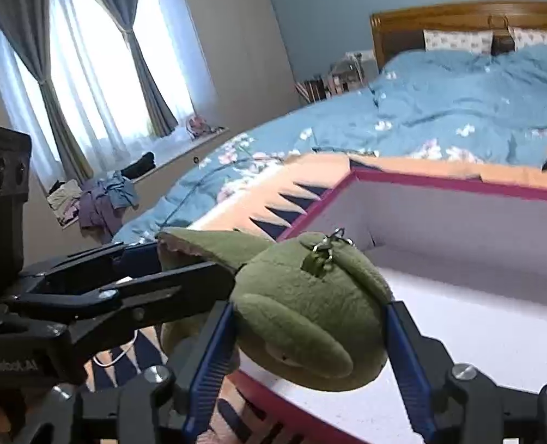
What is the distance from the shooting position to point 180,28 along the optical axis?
2.225 meters

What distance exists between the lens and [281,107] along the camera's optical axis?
2.858 meters

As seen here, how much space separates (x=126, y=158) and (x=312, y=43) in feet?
5.740

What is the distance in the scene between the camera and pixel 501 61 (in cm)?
122.2

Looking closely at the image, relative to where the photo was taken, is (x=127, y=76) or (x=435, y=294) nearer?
(x=435, y=294)

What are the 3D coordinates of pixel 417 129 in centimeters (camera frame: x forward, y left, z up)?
(92.1, -42.9, 28.4)

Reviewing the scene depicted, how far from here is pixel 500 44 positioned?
1.335 m

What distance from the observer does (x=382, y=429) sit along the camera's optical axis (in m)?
0.212

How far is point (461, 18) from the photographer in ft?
4.871

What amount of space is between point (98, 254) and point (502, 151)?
0.797 meters

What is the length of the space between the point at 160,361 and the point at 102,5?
104.02 inches

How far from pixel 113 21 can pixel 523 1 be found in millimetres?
2750

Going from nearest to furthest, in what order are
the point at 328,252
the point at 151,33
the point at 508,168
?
the point at 328,252 < the point at 508,168 < the point at 151,33

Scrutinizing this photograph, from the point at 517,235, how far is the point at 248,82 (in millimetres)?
2660

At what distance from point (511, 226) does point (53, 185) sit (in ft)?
8.257

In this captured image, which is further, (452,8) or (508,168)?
(452,8)

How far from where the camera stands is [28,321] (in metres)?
0.101

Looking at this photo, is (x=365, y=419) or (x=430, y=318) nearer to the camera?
(x=365, y=419)

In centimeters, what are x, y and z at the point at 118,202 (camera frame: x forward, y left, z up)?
(202.3, 101.5, 12.6)

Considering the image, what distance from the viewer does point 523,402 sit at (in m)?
0.057

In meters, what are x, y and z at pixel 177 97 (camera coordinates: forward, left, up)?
(2.508, 0.794, 1.003)

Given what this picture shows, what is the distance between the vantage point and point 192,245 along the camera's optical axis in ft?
0.514

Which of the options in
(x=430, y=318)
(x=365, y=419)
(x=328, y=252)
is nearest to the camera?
(x=328, y=252)
